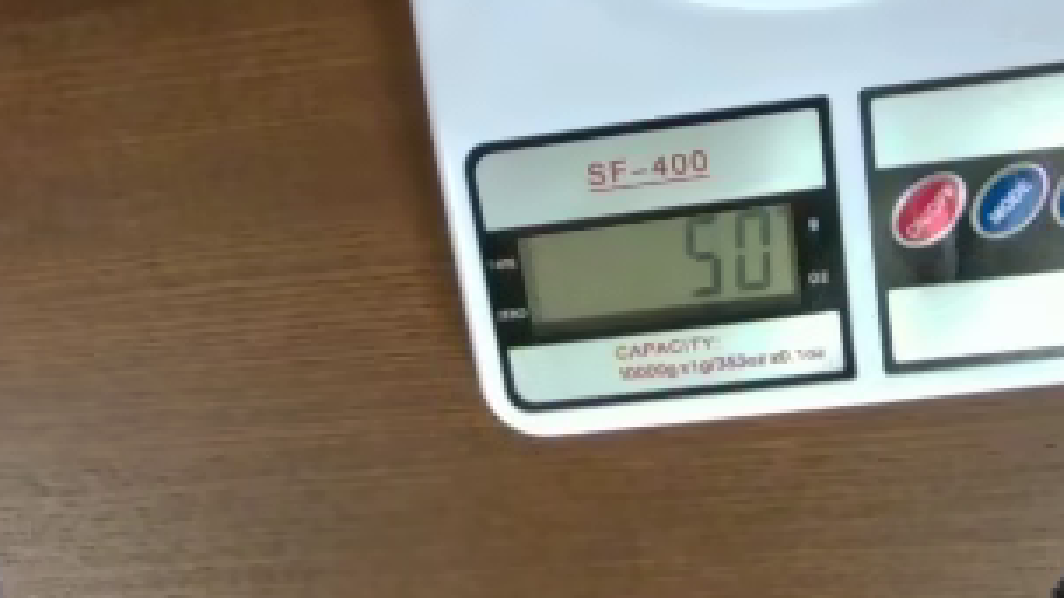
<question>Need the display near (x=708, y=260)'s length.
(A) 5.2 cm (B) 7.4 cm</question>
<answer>(A)</answer>
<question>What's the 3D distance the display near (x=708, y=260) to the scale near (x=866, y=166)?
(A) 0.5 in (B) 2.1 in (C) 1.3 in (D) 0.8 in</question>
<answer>(C)</answer>
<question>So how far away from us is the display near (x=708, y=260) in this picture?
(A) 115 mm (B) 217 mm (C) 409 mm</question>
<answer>(B)</answer>
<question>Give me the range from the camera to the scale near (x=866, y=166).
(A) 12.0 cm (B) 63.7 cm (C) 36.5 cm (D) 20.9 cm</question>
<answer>(D)</answer>
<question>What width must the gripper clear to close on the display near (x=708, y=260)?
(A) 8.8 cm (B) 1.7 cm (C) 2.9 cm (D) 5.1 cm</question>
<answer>(B)</answer>
